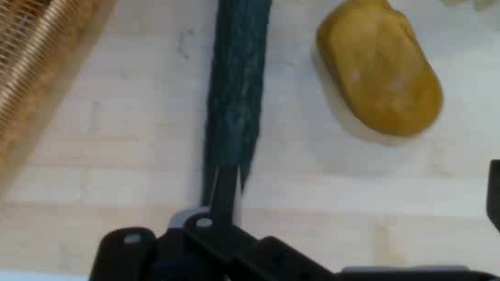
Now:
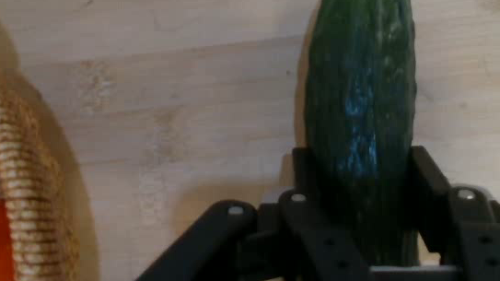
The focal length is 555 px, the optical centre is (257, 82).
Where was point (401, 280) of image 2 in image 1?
on the gripper
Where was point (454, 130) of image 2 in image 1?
out of view
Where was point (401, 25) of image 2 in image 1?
out of view
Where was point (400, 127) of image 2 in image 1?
out of view
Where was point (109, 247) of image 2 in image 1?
out of view
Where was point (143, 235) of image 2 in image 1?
out of view
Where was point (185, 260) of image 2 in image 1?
on the gripper
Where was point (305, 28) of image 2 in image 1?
out of view
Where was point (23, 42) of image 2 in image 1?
out of view
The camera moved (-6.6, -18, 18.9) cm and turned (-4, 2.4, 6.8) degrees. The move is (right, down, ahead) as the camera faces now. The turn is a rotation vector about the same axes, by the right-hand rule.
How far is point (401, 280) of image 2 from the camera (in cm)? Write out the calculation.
Match in image 1: it moves with the camera, so can't triangulate
Depth ≈ 10.8 cm
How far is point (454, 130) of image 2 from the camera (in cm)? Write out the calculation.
Match in image 1: out of view, so can't triangulate
Depth ≈ 22.0 cm
